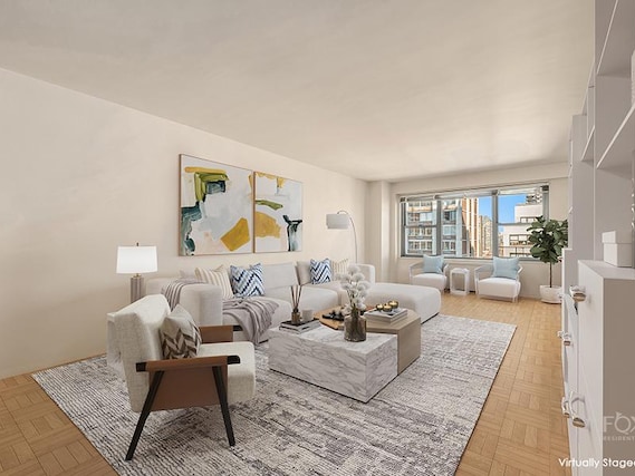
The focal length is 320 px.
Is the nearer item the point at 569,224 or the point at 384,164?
the point at 569,224

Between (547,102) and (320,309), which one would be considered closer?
(547,102)

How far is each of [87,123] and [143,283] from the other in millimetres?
1708

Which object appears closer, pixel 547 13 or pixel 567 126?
pixel 547 13

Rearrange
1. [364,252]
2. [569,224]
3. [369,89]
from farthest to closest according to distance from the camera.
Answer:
1. [364,252]
2. [369,89]
3. [569,224]

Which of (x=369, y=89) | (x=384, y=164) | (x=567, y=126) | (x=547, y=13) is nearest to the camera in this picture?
(x=547, y=13)

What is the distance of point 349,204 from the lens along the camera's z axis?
284 inches

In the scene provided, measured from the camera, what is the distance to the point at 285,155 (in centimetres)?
543

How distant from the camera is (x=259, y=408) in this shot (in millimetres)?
2231

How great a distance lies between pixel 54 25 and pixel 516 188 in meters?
7.51

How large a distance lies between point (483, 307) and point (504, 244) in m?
2.11

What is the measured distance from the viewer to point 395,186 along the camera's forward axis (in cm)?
804

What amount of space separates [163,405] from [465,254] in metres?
7.08

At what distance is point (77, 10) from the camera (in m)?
2.02

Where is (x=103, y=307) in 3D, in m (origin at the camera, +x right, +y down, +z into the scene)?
(-2.20, 0.71, 3.35)

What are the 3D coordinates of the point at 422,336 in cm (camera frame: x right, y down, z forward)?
(126, 117, 387)

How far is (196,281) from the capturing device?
3507mm

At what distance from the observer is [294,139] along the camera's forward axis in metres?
4.57

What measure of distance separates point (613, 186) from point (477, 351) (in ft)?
7.88

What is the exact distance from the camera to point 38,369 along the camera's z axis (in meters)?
2.95

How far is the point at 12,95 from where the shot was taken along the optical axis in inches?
110

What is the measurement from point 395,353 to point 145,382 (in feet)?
6.06

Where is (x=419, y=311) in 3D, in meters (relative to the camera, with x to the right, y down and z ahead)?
(1.32, 0.96, 4.21)
